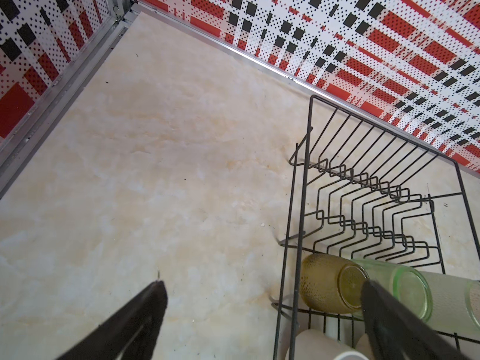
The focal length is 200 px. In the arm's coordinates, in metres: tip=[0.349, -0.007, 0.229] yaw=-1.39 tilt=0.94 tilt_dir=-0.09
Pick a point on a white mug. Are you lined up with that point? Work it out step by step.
White mug: at (316, 346)
Where the gripper would land if it went straight down: (206, 283)
Error right in the image ≈ 0.121 m
Error up in the image ≈ -0.062 m
Image right, in the arm's axes = (cos(yaw), sin(yaw)) = (cos(-1.39), sin(-1.39)) = (0.180, -0.984)
Image up, in the arm's axes = (-sin(yaw), cos(yaw)) = (0.984, 0.180)
Move = error right × image right + error up × image up = 0.121 × (0.180, -0.984) + (-0.062) × (0.984, 0.180) = (-0.039, -0.130) m
Target = tip + move = (0.349, -0.007) + (-0.039, -0.130) = (0.310, -0.137) m
Distance to move = √((-0.039)² + (-0.130)²) = 0.136 m
Lined up (within 0.02 m)? 0.136 ≥ 0.02, so no
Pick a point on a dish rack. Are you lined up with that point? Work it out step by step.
Dish rack: at (359, 208)
Where the gripper would land if it went straight down: (206, 283)
Error right in the image ≈ 0.298 m
Error up in the image ≈ 0.128 m
Image right, in the arm's axes = (cos(yaw), sin(yaw)) = (cos(-1.39), sin(-1.39)) = (0.180, -0.984)
Image up, in the arm's axes = (-sin(yaw), cos(yaw)) = (0.984, 0.180)
Move = error right × image right + error up × image up = 0.298 × (0.180, -0.984) + 0.128 × (0.984, 0.180) = (0.180, -0.270) m
Target = tip + move = (0.349, -0.007) + (0.180, -0.270) = (0.529, -0.277) m
Distance to move = √(0.180² + (-0.270)²) = 0.324 m
Lined up (within 0.02 m)? 0.324 ≥ 0.02, so no
